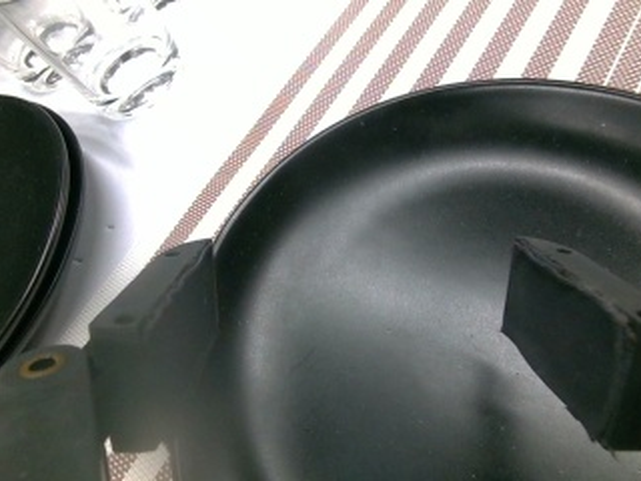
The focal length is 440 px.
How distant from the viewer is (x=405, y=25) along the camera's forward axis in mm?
240

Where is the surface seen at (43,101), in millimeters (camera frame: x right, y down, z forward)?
(-191, -96, 299)

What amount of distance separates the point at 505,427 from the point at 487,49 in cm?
17.6

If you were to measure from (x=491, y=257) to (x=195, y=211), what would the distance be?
139 mm

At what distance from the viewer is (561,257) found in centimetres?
8.9

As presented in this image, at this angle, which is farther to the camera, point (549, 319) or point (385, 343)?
point (385, 343)

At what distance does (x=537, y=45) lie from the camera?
209mm

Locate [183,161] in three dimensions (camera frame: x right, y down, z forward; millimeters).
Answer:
(-74, -43, 236)

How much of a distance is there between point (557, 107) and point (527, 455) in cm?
12.4

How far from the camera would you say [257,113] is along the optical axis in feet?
0.78

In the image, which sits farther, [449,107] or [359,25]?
[359,25]

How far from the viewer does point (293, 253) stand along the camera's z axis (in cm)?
17.7

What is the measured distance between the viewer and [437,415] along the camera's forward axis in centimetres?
14.2

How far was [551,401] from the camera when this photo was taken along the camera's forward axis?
0.442 ft

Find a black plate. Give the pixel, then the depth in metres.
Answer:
(501, 201), 0.168 metres

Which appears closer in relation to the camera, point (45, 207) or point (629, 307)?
point (629, 307)

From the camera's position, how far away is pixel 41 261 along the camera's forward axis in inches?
7.07
